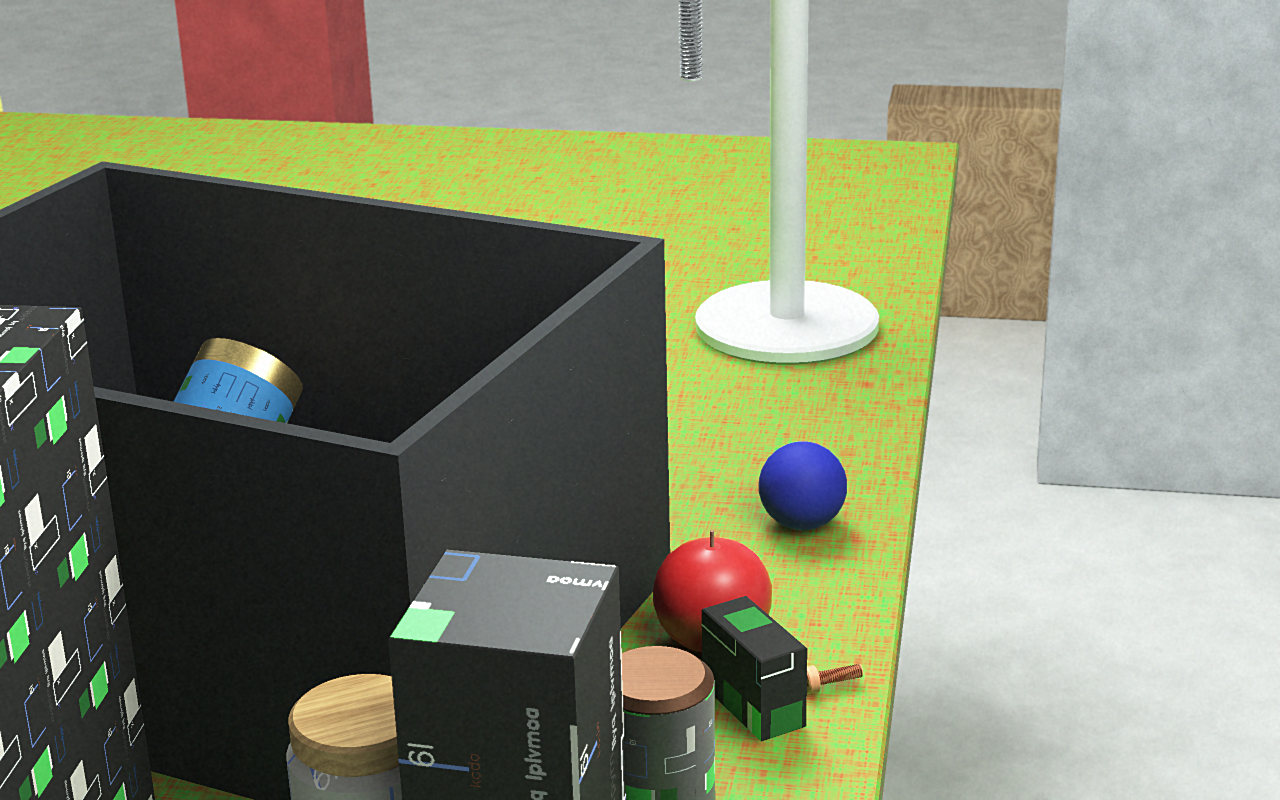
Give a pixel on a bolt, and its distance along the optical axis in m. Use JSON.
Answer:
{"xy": [831, 676], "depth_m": 1.145}

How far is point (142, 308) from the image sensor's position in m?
1.357

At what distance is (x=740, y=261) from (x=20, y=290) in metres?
0.676

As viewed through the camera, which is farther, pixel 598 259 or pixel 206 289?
pixel 206 289

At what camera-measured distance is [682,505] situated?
135.2 centimetres

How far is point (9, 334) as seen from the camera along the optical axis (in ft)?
2.993

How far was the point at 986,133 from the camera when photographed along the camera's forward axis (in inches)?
128.67

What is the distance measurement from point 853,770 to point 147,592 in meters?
0.377

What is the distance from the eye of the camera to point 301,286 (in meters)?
1.294

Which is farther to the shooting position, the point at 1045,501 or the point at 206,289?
the point at 1045,501

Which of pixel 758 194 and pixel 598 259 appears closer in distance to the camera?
pixel 598 259

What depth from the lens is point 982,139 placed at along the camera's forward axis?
3273 mm

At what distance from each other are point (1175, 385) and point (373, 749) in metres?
2.090

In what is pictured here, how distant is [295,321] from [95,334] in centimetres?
14.1

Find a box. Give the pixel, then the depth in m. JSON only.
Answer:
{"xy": [755, 667], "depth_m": 1.090}

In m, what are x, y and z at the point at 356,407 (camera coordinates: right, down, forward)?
(-0.182, 0.005, 1.314)

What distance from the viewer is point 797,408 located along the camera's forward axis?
1.483 meters

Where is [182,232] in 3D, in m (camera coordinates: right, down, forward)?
(-0.294, -0.108, 1.317)

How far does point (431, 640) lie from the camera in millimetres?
801
